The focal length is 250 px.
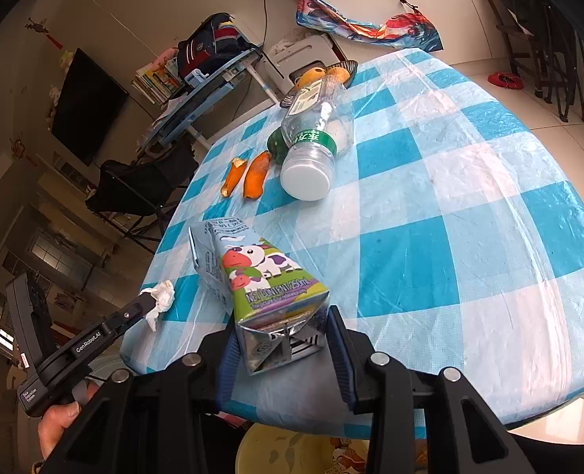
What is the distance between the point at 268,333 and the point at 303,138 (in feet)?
0.461

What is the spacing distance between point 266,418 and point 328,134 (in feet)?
0.694

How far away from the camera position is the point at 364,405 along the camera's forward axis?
59mm

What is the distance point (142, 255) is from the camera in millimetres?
1860

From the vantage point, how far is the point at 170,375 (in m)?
0.060

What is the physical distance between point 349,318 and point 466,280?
0.210ft

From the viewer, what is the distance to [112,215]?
206.8 centimetres

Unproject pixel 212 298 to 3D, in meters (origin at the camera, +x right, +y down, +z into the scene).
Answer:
(-0.069, 0.053, 0.199)

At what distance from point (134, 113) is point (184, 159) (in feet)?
3.413

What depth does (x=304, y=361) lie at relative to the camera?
4.65 inches

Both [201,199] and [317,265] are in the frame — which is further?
[201,199]

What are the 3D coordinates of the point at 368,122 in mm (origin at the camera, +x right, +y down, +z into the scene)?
(78, -118, 222)

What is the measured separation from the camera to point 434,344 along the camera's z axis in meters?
0.087

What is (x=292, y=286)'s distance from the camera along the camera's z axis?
0.109 m

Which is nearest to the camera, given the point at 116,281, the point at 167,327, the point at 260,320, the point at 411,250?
the point at 260,320

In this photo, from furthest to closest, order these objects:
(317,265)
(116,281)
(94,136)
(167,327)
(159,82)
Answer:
(116,281)
(94,136)
(159,82)
(167,327)
(317,265)

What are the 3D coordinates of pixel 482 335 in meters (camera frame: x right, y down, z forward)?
(0.082, 0.040, 0.074)

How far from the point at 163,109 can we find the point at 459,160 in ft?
5.276

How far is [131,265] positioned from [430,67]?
252.9cm

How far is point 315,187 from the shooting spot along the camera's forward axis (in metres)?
0.172

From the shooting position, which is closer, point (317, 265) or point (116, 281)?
point (317, 265)

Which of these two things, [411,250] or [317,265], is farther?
[317,265]

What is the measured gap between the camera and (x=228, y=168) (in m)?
0.372
